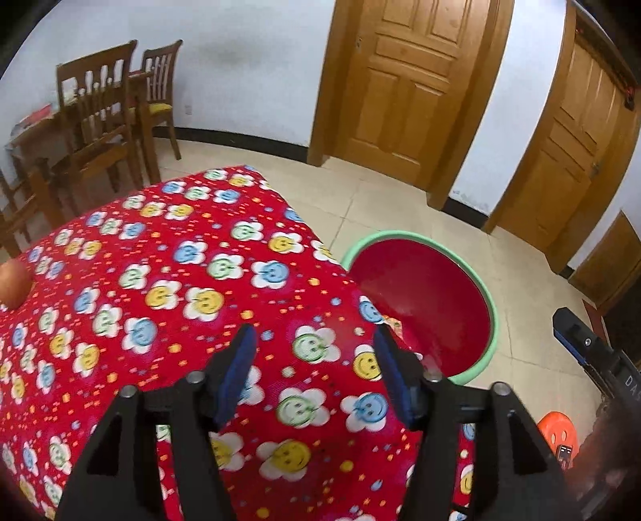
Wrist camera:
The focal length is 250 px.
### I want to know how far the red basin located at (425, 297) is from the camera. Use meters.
0.43m.

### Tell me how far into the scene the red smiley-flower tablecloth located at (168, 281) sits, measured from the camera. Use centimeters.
22cm.

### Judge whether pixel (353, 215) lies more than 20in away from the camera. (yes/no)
Yes.

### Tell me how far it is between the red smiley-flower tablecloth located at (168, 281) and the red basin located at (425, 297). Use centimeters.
41cm.

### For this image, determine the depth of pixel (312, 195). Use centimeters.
137cm.

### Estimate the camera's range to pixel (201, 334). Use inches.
8in.

